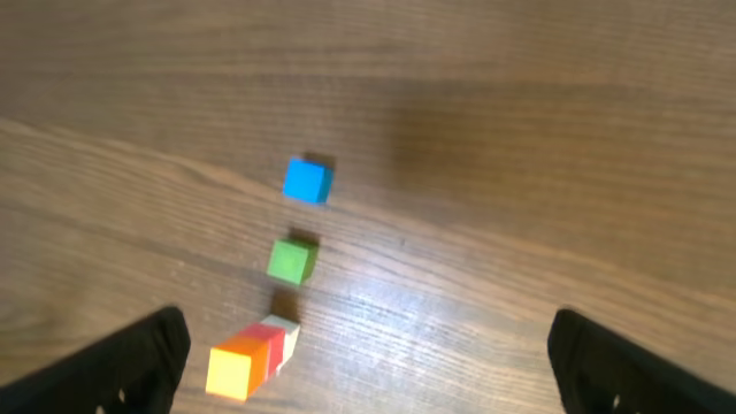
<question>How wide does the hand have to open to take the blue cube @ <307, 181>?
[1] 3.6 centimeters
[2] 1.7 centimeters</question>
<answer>[1] 3.6 centimeters</answer>
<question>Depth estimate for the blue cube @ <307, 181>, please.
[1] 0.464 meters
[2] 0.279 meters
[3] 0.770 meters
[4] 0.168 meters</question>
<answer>[2] 0.279 meters</answer>
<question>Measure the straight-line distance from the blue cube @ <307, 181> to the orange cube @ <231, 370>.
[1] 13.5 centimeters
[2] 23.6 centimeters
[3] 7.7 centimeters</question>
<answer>[1] 13.5 centimeters</answer>
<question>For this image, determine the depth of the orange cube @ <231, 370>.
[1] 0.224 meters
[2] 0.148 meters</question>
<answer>[1] 0.224 meters</answer>
